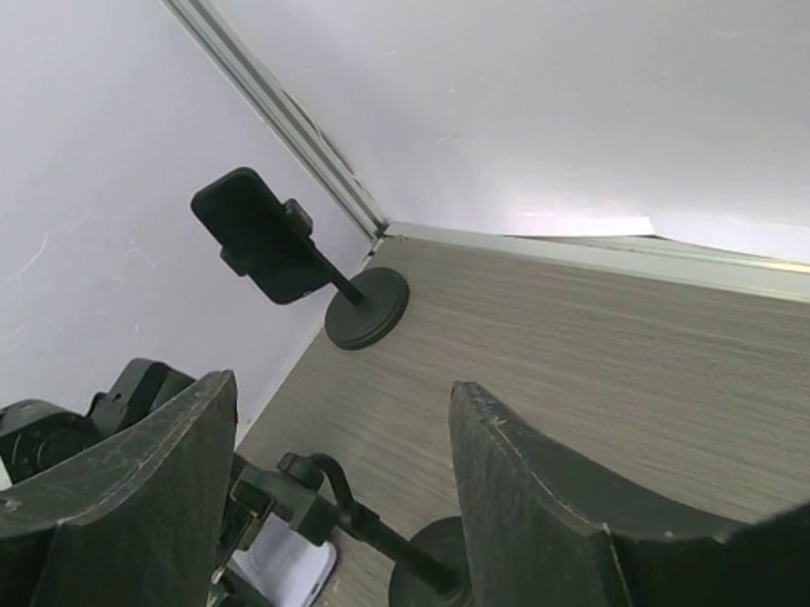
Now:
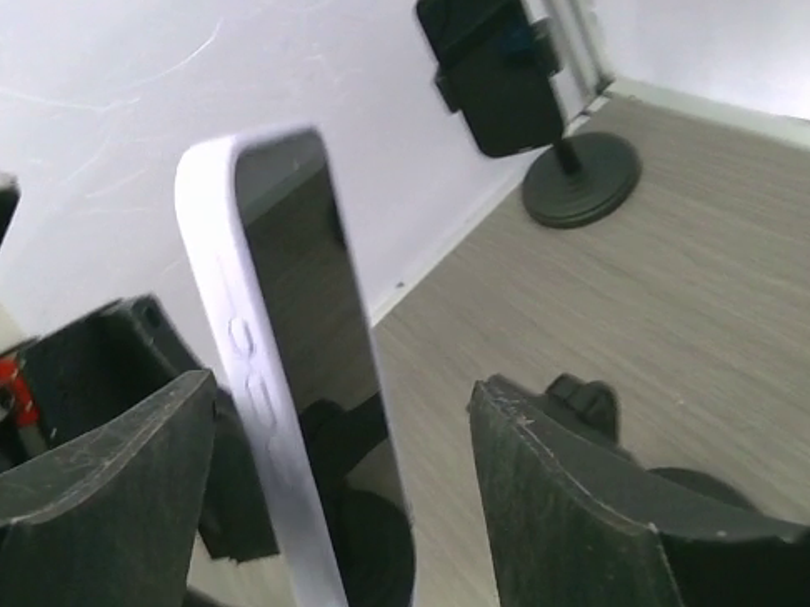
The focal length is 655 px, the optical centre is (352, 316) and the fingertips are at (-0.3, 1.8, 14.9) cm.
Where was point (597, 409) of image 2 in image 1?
[312, 474]
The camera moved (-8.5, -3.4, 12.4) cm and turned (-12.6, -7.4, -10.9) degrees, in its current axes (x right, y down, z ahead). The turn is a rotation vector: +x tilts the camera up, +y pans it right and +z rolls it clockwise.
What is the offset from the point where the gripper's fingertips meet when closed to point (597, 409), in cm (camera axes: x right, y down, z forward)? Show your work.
Match in image 1: (312, 474)
Lens distortion: small
With the camera's turn undone = (312, 474) rotated by (12.6, 7.4, 10.9) degrees = (382, 325)
Disparity in x = 382 - 597 = -215 px
Pixels from centre = 382 - 352 = 30 px
Depth = (focal length · move right - pixels from centre · move ahead) / disparity = (655 · (-8.5) - 30 · 12.4) / (-215) = (-5567.5 - 372) / (-215) = -5939.5 / (-215) = 27.6 cm
Right of the camera = (x - centre x) · depth / focal length = (597 - 352) · 27.6 / 655 = 10.3 cm
Down from the camera = (y - centre y) · depth / focal length = (409 - 316) · 27.6 / 655 = 3.9 cm
Offset = (right, down, depth) - fingertips = (10.3, 3.9, 27.6) - (-0.3, 1.8, 14.9) = (10.6, 2.1, 12.7) cm
Between the fingers? no
